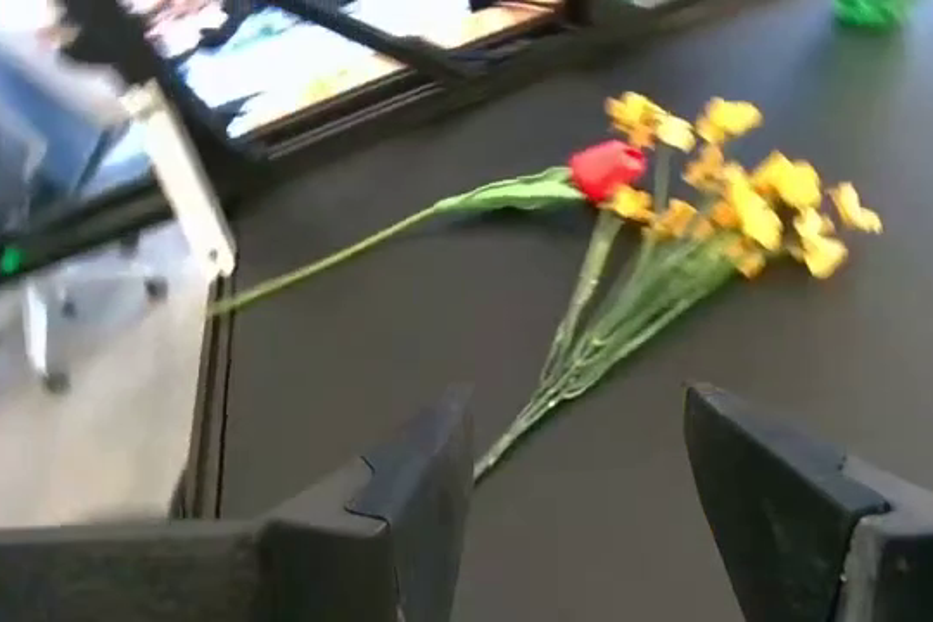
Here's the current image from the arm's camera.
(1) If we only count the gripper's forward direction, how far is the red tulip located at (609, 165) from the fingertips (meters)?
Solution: ~0.261m
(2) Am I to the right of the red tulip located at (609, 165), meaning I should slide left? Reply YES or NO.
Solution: NO
